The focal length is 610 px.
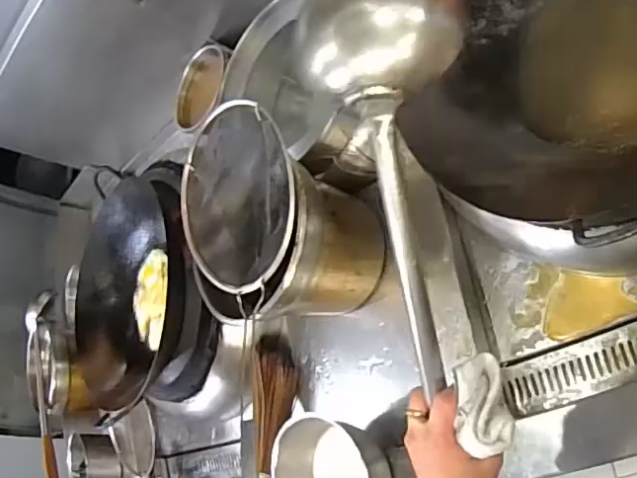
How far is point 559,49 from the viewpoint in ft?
2.006

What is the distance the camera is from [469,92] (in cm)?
67.1

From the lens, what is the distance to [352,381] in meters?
0.879

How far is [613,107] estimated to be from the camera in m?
0.556

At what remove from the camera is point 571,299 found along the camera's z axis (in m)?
0.683

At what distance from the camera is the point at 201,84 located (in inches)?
46.47

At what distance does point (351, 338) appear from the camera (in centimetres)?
88.8

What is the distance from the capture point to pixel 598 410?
1.880ft
